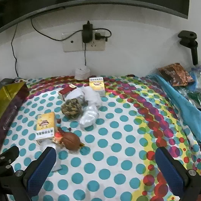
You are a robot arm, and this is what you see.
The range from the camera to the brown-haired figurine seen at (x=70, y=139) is 22.7 centimetres.
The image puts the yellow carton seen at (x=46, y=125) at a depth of 26.9 centimetres.
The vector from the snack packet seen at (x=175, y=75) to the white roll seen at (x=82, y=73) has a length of 37.7 centimetres.
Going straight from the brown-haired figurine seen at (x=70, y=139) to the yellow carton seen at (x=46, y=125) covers 8.7 centimetres.
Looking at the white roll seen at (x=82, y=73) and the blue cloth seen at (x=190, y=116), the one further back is the white roll.
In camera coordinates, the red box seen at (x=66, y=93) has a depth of 37.8 centimetres.
